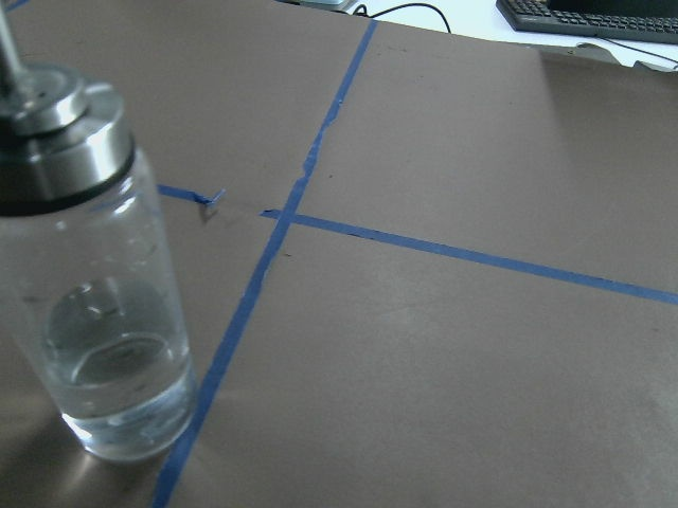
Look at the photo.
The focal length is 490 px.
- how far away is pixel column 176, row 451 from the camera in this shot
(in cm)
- Approx. 24.0 cm.
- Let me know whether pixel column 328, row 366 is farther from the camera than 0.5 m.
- No.
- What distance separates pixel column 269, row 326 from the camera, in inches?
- Approx. 11.6 in.
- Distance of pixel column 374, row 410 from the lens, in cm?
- Approx. 26.5 cm.
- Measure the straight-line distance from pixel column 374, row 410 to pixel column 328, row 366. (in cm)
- Approx. 3.5 cm.
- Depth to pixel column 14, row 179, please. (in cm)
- Approx. 13.3 cm.
